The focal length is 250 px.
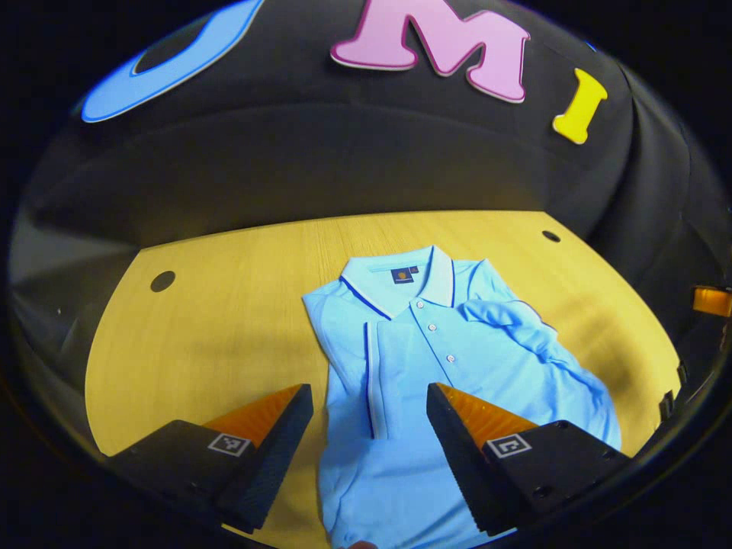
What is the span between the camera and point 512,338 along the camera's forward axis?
0.26 m

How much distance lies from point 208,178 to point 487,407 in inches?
17.24

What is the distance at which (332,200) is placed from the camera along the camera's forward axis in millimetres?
421

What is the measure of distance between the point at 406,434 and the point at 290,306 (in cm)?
21.6

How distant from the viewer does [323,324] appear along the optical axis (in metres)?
0.27

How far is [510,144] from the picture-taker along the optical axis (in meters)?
0.36

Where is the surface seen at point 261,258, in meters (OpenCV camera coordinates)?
(-0.170, -0.031, 0.374)

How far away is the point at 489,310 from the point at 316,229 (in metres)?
0.33

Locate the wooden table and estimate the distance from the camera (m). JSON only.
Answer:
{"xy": [228, 335], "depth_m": 0.256}

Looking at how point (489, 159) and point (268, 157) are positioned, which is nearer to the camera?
point (268, 157)

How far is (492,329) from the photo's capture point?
0.892ft

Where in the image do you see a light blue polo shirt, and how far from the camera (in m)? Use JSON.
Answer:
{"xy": [465, 366], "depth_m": 0.234}

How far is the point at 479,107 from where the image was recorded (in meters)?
0.28

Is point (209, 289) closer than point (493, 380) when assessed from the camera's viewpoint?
No

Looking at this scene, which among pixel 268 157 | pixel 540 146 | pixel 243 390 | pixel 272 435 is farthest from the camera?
pixel 540 146

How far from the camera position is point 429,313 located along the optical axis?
29.4cm

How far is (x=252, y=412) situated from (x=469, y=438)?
10.0 cm

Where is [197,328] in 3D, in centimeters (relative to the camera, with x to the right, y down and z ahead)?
(-22.2, 7.8, 26.1)

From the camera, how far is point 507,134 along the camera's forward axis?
1.095ft
